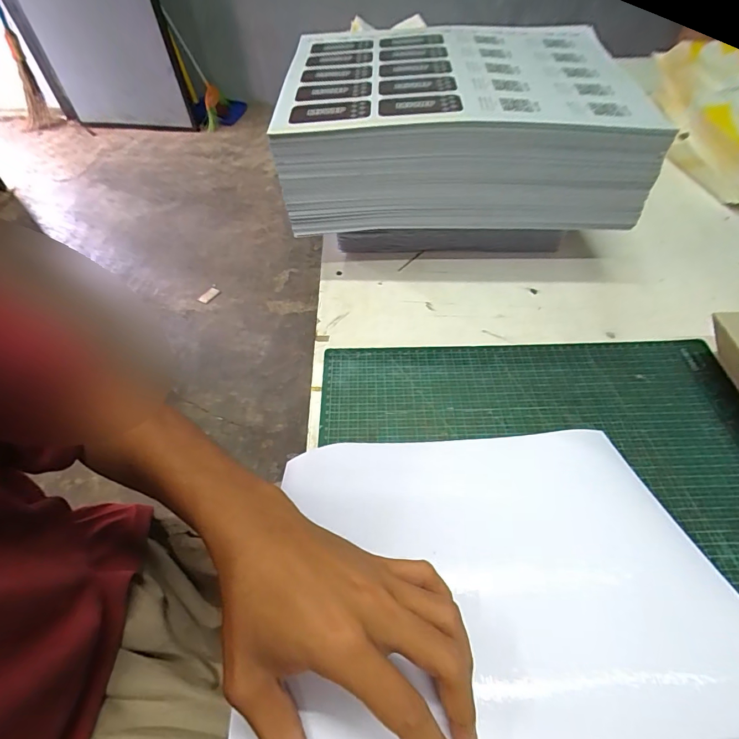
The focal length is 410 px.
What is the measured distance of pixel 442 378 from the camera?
1.538ft

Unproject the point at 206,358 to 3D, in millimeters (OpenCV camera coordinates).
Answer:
(-582, -40, 1459)

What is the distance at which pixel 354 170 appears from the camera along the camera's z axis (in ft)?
1.56

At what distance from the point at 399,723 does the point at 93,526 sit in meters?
0.36

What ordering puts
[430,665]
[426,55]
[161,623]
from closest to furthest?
[430,665] < [161,623] < [426,55]

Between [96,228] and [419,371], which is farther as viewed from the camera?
[96,228]

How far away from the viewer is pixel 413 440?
41.8cm

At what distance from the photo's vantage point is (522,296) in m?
0.55

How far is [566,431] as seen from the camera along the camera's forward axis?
417 millimetres

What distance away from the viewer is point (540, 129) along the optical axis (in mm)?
421

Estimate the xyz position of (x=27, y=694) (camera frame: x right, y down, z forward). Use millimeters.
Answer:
(-210, 200, 252)

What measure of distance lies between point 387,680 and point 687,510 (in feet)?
1.09

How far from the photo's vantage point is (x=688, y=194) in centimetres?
68.9

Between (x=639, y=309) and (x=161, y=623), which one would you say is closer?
(x=161, y=623)

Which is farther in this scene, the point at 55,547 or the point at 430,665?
the point at 55,547

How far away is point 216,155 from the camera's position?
250.8 centimetres

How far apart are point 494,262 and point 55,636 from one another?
1.987 ft

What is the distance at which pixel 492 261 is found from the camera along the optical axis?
597mm

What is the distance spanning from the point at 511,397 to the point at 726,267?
0.41 metres

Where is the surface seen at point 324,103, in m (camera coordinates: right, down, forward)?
(-0.054, -0.320, 0.494)

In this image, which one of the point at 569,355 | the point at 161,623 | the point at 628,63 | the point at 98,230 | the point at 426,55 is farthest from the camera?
the point at 98,230

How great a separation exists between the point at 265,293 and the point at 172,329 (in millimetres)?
389

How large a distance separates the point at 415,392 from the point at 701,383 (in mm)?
318
